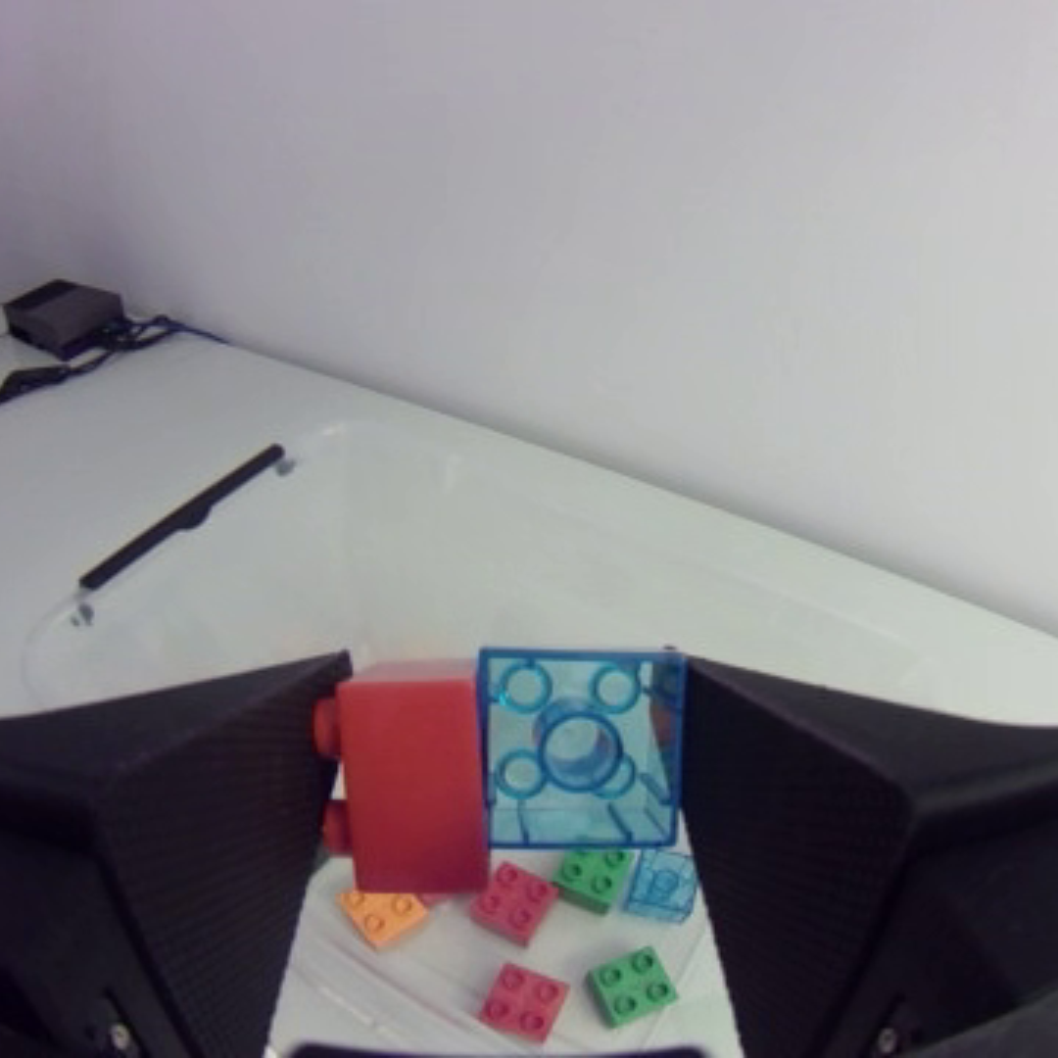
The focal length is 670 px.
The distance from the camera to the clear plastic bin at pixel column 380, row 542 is 31.4 centimeters.
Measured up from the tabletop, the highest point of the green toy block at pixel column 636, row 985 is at 2.7 centimeters.
